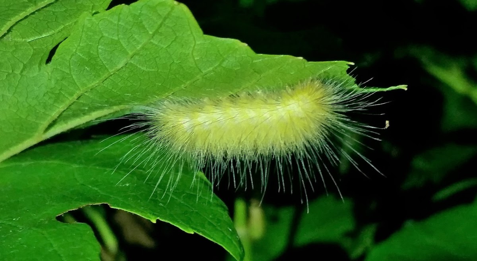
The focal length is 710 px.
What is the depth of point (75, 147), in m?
0.127
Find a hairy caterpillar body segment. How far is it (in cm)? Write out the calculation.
Position in the image: (260, 131)
Opposite edges: (134, 127), (370, 127)
Span in pixels = 370 - 134 = 236 px
True span: about 4.5 cm
Depth = focal length * true span / span in pixels = 710 * 4.5 / 236 = 13.5 cm
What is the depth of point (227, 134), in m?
0.135
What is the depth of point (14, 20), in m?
0.107
